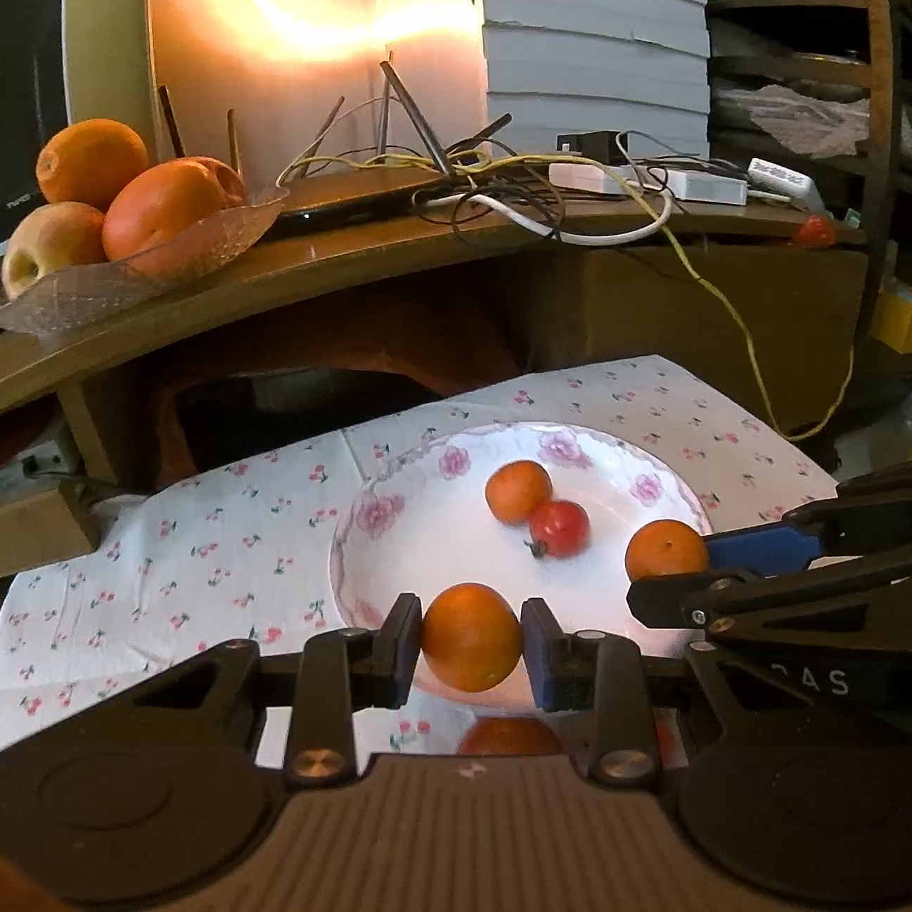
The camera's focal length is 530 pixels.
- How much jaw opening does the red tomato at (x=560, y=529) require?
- Looks like 3.0 centimetres.
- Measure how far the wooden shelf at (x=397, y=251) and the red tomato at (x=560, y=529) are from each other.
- Best guess: 20.8 centimetres.
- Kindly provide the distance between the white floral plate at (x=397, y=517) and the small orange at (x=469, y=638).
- Around 14.9 centimetres, point to point.
